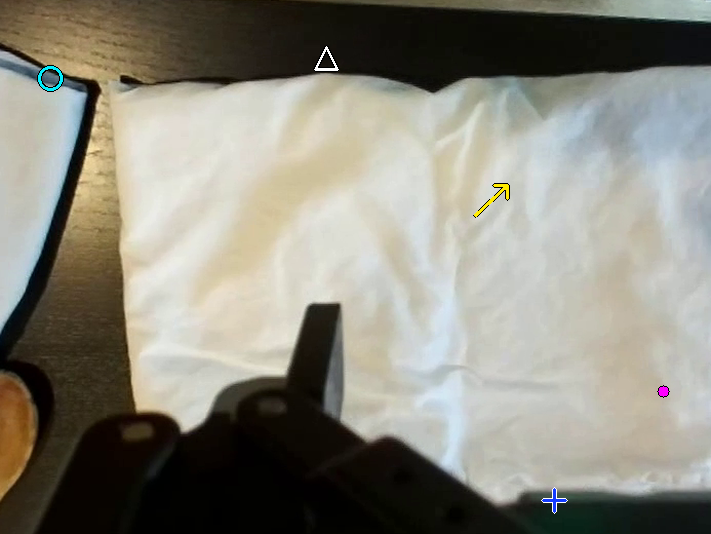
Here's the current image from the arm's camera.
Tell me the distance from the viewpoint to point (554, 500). 9.6 cm
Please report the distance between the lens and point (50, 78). 38.8 cm
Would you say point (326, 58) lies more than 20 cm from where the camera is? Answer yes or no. yes
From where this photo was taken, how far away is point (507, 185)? 37.8 cm
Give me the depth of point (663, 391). 41.2 cm
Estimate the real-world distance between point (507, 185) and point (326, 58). 11.4 cm
